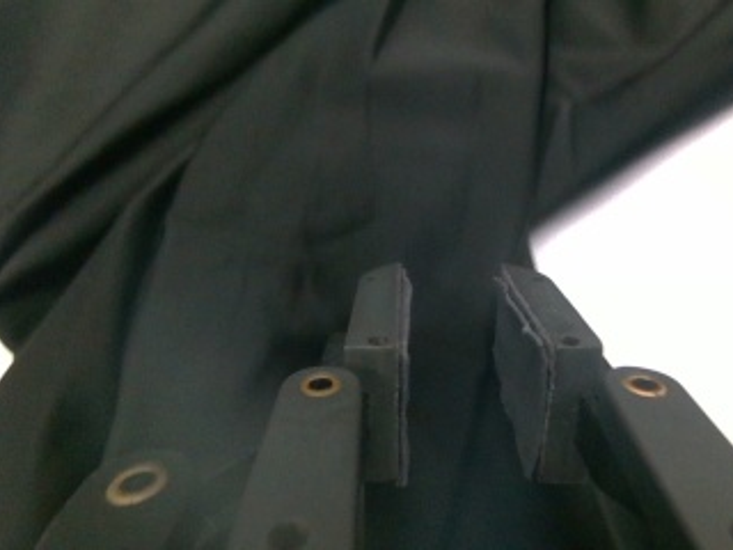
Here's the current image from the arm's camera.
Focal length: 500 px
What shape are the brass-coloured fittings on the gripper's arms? They are round rings.
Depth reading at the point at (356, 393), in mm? It's roughly 68mm from the lens.
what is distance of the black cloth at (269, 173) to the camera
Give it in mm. 136mm or so.
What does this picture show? A robot gripper with two dark padded fingers is open over a rumpled dark cloth, with a bright white area visible to the right.
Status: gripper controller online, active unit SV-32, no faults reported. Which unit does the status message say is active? SV-32
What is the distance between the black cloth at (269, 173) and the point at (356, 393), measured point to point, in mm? It's about 84mm.
